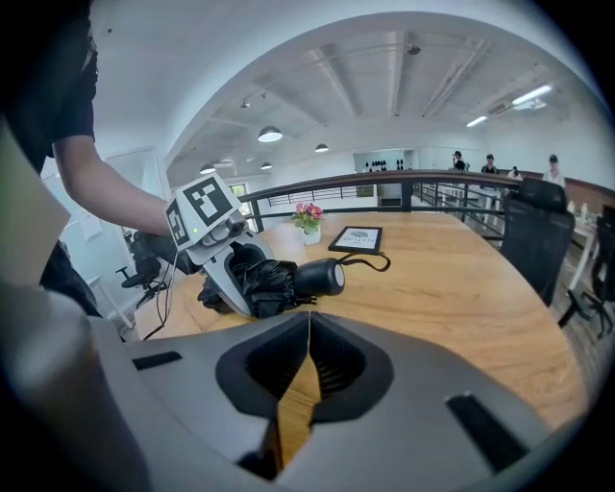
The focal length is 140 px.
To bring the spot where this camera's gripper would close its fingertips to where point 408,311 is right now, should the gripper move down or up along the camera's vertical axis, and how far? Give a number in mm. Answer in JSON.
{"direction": "down", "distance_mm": 61}

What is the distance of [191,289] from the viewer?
34.9cm

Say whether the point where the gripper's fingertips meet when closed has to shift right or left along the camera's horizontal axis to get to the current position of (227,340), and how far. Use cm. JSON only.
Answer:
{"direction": "left", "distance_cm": 3.2}

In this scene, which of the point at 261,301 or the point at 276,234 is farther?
the point at 276,234

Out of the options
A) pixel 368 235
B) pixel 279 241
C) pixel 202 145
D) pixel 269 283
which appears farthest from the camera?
pixel 202 145

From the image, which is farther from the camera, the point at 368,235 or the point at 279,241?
the point at 279,241

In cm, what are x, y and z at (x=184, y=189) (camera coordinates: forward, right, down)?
(13.0, -14.3, -6.2)

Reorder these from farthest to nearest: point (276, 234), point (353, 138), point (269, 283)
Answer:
point (353, 138)
point (276, 234)
point (269, 283)

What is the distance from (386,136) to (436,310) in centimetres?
645.0

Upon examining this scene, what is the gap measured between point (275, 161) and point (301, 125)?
2.08 m

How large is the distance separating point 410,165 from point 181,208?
291.96 inches

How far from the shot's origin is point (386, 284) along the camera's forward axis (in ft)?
0.90

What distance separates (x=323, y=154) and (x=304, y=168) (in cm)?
104.1

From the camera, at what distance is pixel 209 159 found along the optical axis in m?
4.14

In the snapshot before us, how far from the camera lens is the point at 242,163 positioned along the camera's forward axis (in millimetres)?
5194

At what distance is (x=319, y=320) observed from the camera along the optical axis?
96mm

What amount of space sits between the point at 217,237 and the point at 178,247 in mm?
53

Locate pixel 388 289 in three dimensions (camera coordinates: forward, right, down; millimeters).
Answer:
(260, 156, 91)

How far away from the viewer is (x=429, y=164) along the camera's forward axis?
4336 mm

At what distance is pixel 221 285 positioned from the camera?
0.16 meters

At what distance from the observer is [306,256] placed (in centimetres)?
44.5

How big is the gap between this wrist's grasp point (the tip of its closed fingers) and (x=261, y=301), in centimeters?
9.7

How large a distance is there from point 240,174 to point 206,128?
2.53 m

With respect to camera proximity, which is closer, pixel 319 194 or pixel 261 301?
pixel 261 301

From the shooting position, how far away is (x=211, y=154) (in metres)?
4.07

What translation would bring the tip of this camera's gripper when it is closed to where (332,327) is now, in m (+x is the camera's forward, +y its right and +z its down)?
(-0.022, 0.022, 0.000)

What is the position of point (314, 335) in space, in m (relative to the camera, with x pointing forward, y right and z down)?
(0.095, 0.003, 0.067)
